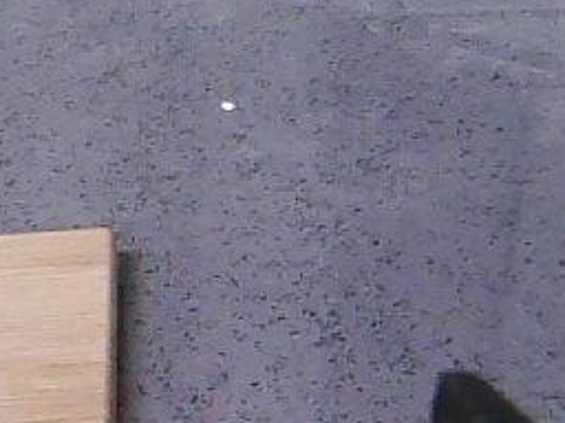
Prompt: Let me know the depth of the spot at pixel (513, 333). Use meters. A rough figure will do. Answer in a sentence.
Response: From the look of it, the spot at pixel (513, 333) is 0.37 m from the camera.

Prompt: How far into the scene is the spot at pixel (153, 258), counting from the camera, in meters? A rough figure will do. Answer in a sentence.
Response: In camera coordinates, the spot at pixel (153, 258) has a depth of 0.40 m.

Prompt: How far from the spot at pixel (248, 346) is the spot at pixel (175, 214), in meters? A rough figure will do. Answer in a sentence.
Response: The 3D distance between the spot at pixel (175, 214) and the spot at pixel (248, 346) comes to 0.07 m.

Prompt: Check whether the spot at pixel (332, 104) lies at a greater depth than the spot at pixel (391, 232).
Response: Yes

Prompt: Quick one: depth of the spot at pixel (175, 214), in meters? A rough figure will do. Answer in a sentence.
Response: From the viewpoint of this photo, the spot at pixel (175, 214) is 0.41 m away.

Prompt: Between the spot at pixel (153, 258) and the spot at pixel (391, 232), how far is it, in meters? A rough figure will do. Answer in a sentence.
Response: The spot at pixel (391, 232) and the spot at pixel (153, 258) sit about 0.09 m from each other.

Prompt: Compute the depth of the spot at pixel (248, 346) in camera coordinates. Use meters. A rough figure will do. Answer in a sentence.
Response: Along the camera's viewing axis, the spot at pixel (248, 346) is 0.36 m out.

Prompt: Has the spot at pixel (468, 333) got more than 0.6 m of space between it and the camera?
Response: No

